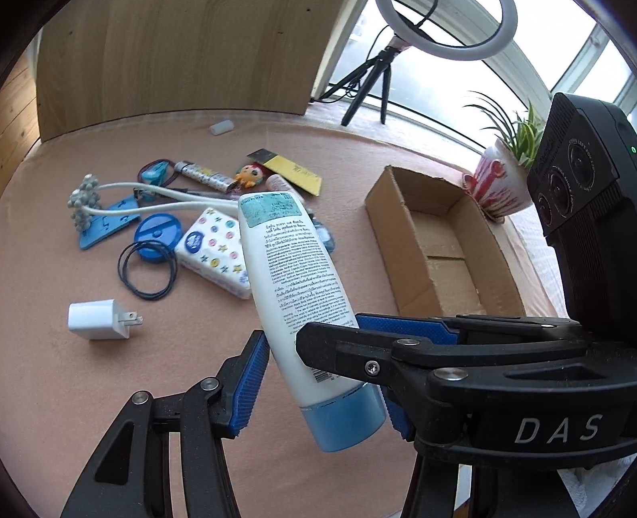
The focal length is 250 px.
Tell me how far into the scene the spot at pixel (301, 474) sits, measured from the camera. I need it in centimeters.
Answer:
13.9cm, roughly.
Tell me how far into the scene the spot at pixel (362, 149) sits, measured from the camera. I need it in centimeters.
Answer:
40.2cm, roughly.
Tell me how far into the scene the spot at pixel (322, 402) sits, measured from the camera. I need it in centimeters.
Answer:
9.1cm, roughly.
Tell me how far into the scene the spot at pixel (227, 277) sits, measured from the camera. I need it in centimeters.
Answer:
18.5cm, roughly.
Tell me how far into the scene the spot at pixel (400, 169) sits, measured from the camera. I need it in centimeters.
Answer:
27.9cm, roughly.
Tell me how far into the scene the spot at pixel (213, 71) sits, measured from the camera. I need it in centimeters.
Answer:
29.2cm, roughly.
